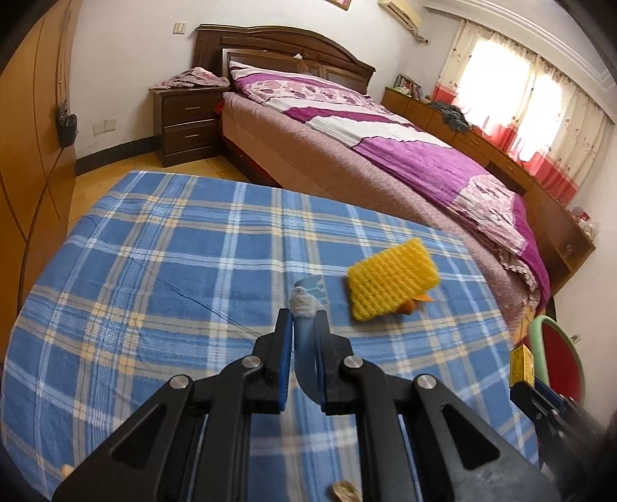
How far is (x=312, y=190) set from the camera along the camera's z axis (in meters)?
0.95

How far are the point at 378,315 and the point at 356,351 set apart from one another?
0.04m

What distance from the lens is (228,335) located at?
0.16 meters

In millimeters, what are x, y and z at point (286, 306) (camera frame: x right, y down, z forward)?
(-16, 42, 191)

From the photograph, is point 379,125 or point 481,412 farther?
point 379,125

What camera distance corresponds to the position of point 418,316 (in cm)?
21.9

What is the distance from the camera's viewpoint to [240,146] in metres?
1.23

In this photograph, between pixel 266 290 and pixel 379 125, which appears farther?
pixel 379 125

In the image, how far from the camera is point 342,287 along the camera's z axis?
221mm

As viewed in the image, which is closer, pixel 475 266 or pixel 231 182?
pixel 231 182

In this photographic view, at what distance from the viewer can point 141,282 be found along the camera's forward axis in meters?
0.17

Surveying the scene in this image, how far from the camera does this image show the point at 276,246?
23.6 cm

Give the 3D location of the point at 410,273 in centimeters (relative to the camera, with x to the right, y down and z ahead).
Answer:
(9.1, 1.5, 19.1)

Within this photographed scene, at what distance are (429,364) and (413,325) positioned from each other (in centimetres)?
4.4

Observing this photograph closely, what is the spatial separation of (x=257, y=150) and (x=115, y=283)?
113.8 cm

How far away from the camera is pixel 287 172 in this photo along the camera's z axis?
40.44 inches

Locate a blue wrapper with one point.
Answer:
[307, 309]

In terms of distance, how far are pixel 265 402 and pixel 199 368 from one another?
0.10m
